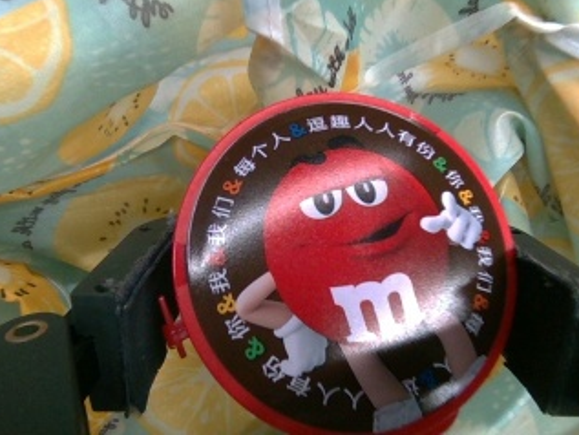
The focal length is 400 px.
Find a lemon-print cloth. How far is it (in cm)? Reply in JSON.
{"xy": [73, 94], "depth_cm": 8.0}
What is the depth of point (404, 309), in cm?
6.0
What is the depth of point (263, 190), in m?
0.062
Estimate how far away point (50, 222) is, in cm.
12.0
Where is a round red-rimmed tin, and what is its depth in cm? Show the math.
Pixel: (335, 187)
Opposite edges: (174, 263), (512, 263)
Size in the image = 512 − 174 = 338 px
Real size ≈ 5.5 cm
Depth = focal length × real size / size in the image = 400 × 5.5 / 338 = 6.5 cm
